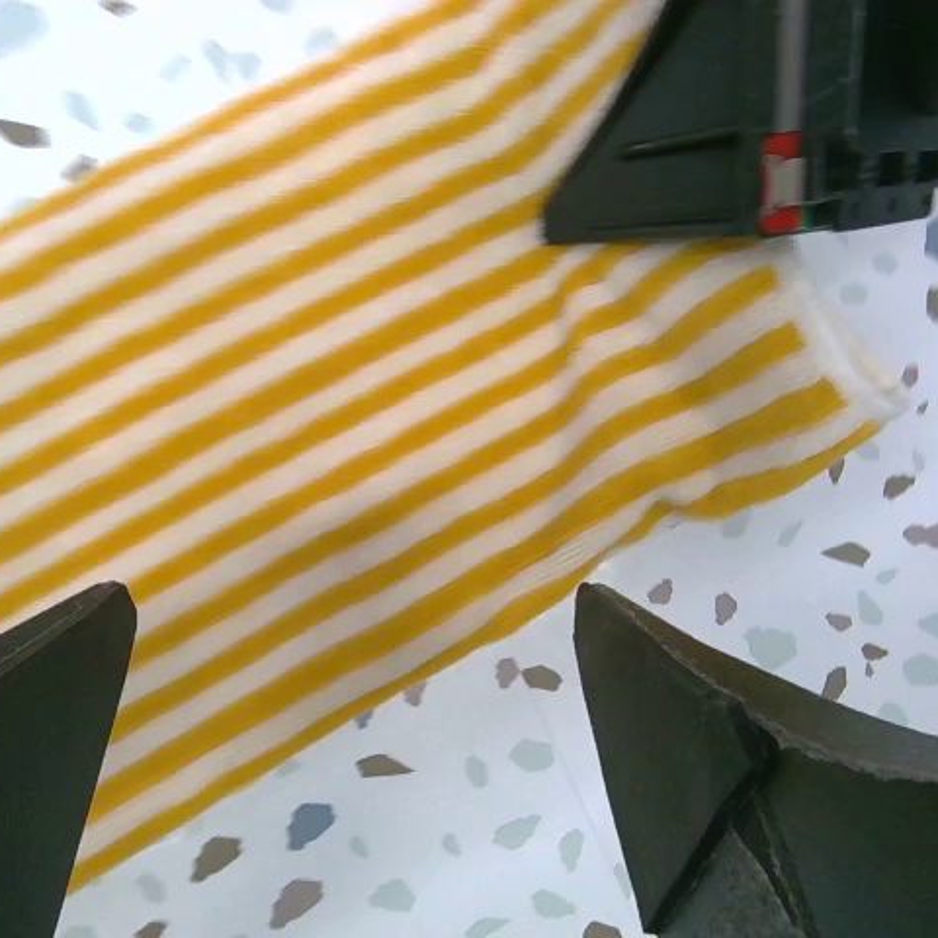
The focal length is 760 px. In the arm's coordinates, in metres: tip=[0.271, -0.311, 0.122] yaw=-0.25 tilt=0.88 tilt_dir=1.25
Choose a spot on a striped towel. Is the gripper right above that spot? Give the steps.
Striped towel: pixel (282, 380)
Spot straight below the gripper: (334, 558)
Offset right in the picture ≈ -0.017 m
Offset up in the picture ≈ 0.059 m
Picture right, in the arm's axes = (cos(yaw), sin(yaw)) = (cos(-0.25), sin(-0.25)) = (0.969, -0.247)
Picture up, in the arm's axes = (-sin(yaw), cos(yaw)) = (0.247, 0.969)
Move = offset right × picture right + offset up × picture up = -0.017 × (0.969, -0.247) + 0.059 × (0.247, 0.969) = (-0.002, 0.061) m
New position = tip + move = (0.271, -0.311) + (-0.002, 0.061) = (0.269, -0.250) m
Length of the move = √((-0.002)² + 0.061²) = 0.061 m
Lined up (within 0.02 m)? 0.061 ≥ 0.02, so no
